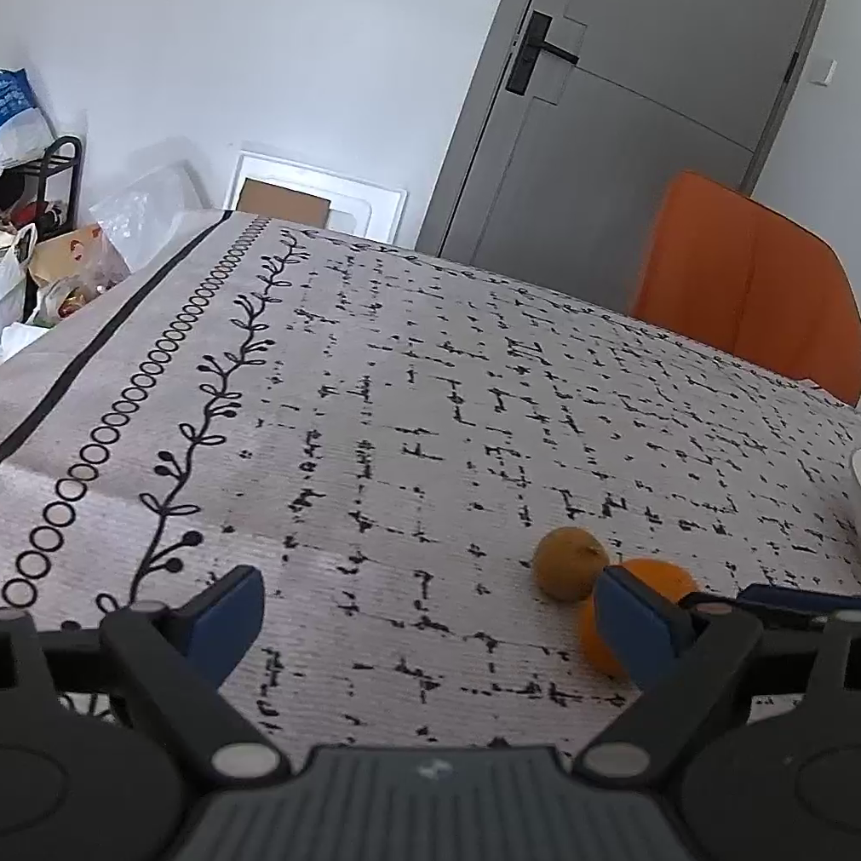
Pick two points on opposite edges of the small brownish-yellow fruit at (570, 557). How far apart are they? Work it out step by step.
Physical size ≈ 2.7 cm
Opposite edges: (548, 596), (586, 531)
Size in pixels = sqrt((586 - 548)^2 + (596 - 531)^2) = 75 px
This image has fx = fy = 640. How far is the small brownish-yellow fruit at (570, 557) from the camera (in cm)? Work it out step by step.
Distance = focal length * physical size / size in pixels = 640 * 2.7 / 75 = 23.0 cm
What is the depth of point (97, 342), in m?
0.258
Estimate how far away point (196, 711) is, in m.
0.067
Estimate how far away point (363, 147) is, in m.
1.558
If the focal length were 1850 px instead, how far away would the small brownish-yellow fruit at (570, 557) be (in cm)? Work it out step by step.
Distance = focal length * physical size / size in pixels = 1850 * 2.7 / 75 = 66.6 cm
